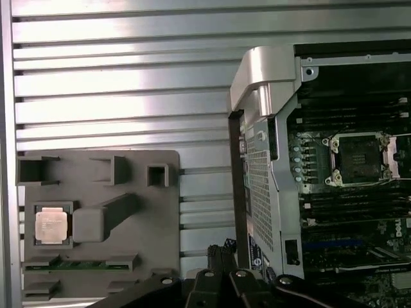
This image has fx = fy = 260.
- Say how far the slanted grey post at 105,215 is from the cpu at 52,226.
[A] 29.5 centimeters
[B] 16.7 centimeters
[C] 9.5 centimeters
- [B] 16.7 centimeters
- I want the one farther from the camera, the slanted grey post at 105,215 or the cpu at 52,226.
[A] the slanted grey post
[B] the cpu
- [B] the cpu
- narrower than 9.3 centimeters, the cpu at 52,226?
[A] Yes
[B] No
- [A] Yes
